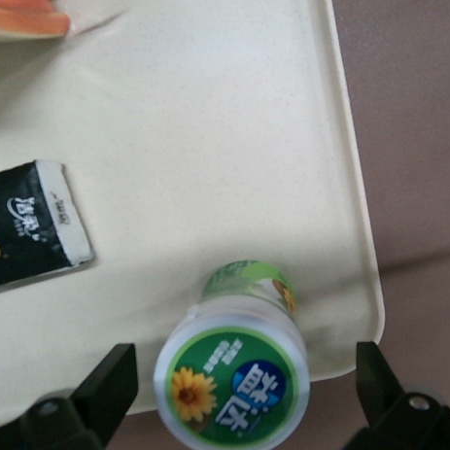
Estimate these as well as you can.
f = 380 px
In the eye-in-hand camera, the up/down gap between the gripper's aim and the tray near (x=201, y=130) is 9 cm up.
Only counting the approach direction, the tray near (x=201, y=130) is forward of the fingertip plane by 6 cm.
Horizontally, the tray near (x=201, y=130) is offset from the gripper to the left.
